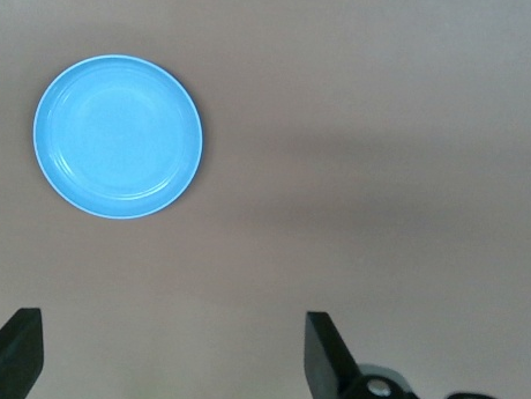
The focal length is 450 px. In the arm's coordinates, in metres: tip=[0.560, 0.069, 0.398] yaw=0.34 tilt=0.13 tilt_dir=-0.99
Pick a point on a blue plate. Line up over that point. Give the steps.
Blue plate: pixel (118, 126)
Spot straight below the gripper: (184, 129)
Error right in the picture ≈ -0.080 m
Error up in the picture ≈ 0.004 m
Picture right, in the arm's axes = (cos(yaw), sin(yaw)) = (cos(0.34), sin(0.34)) = (0.943, 0.333)
Picture up, in the arm's axes = (-sin(yaw), cos(yaw)) = (-0.333, 0.943)
Move = error right × picture right + error up × picture up = -0.080 × (0.943, 0.333) + 0.004 × (-0.333, 0.943) = (-0.077, -0.023) m
New position = tip + move = (0.560, 0.069) + (-0.077, -0.023) = (0.483, 0.046) m
Length of the move = √((-0.077)² + (-0.023)²) = 0.080 m
Already lined up (within 0.02 m)? 0.080 ≥ 0.02, so no
